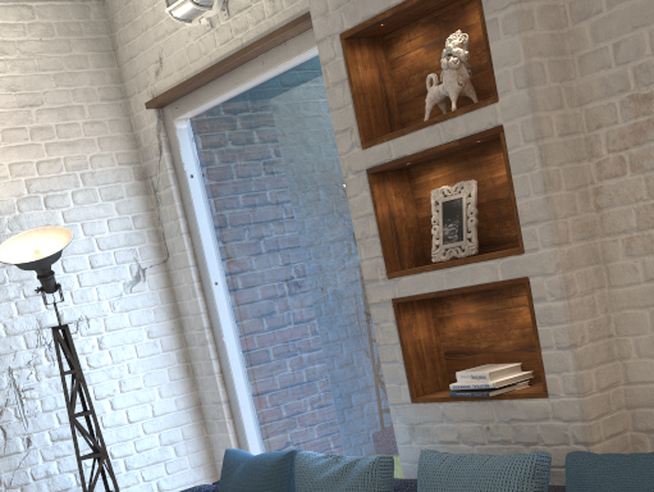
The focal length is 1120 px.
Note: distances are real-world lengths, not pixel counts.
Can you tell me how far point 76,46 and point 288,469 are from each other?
2474 millimetres

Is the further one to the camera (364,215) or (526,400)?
(364,215)

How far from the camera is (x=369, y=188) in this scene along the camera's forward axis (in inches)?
156

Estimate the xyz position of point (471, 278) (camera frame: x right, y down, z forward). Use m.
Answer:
(0.46, 0.10, 3.59)

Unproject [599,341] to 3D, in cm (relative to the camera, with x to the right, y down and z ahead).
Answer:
(82, 28, 333)

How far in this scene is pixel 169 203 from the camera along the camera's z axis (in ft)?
18.1

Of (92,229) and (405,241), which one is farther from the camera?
(92,229)

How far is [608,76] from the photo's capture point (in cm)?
328

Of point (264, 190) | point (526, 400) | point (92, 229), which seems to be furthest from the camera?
point (92, 229)

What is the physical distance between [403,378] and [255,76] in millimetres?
1513

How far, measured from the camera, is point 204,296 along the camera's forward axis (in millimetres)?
5471

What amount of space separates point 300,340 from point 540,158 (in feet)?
6.38

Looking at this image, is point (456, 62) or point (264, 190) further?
point (264, 190)

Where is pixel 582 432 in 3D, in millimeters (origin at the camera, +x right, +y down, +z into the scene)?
(764, 542, 3272)

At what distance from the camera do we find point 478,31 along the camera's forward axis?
3.68 meters

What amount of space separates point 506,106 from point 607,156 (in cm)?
33

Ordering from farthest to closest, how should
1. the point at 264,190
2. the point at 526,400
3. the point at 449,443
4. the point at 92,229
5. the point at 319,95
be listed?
the point at 92,229 → the point at 264,190 → the point at 319,95 → the point at 449,443 → the point at 526,400

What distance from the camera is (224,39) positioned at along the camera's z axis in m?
4.89

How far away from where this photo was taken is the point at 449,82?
3.62 metres

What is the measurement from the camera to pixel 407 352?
12.9 ft

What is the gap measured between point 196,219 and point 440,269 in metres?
1.97

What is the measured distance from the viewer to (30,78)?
5.42 metres

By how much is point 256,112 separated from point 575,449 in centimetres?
226
